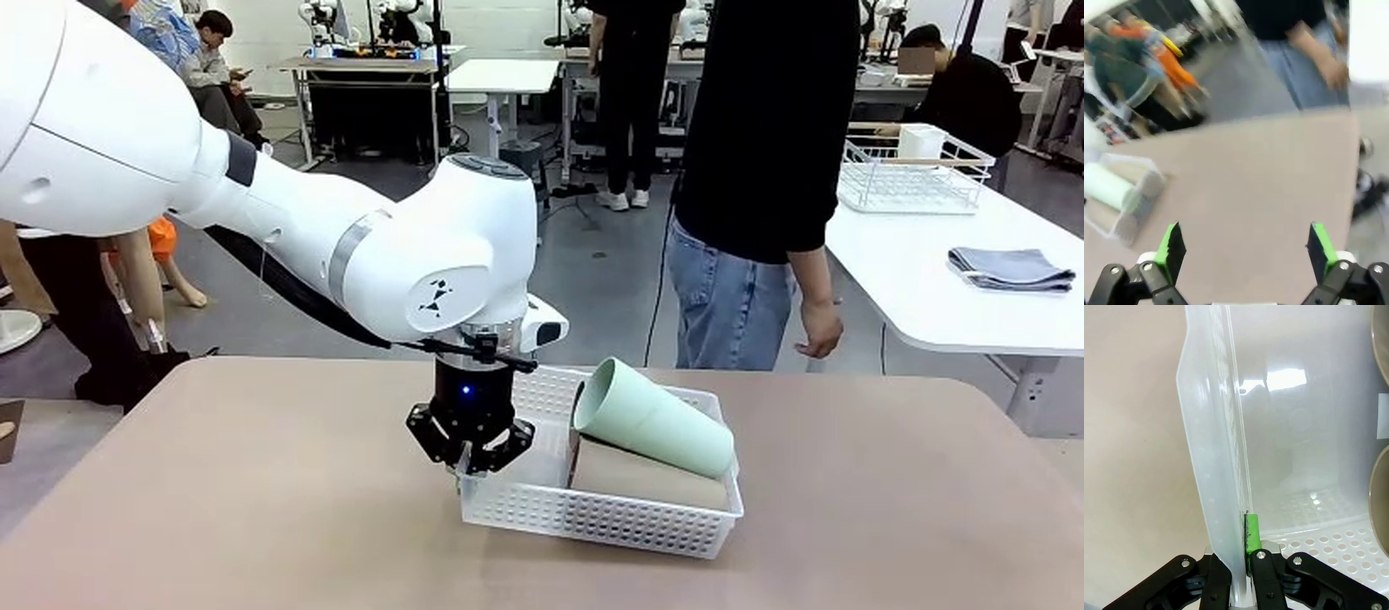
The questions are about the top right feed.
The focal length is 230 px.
the basket seen at (1135, 213) range from camera:
48 cm
the mint cup seen at (1107, 185) z-depth:
47 cm
spatial distance the mint cup seen at (1107, 185) to point (1196, 29):
547 cm
point (1139, 56) depth:
195 cm
lens-to-point (1223, 69) distance:
355 cm
distance from the basket seen at (1135, 213) to point (1139, 56):
193 cm
3D distance between point (1223, 69) and point (1226, 44):
142 cm
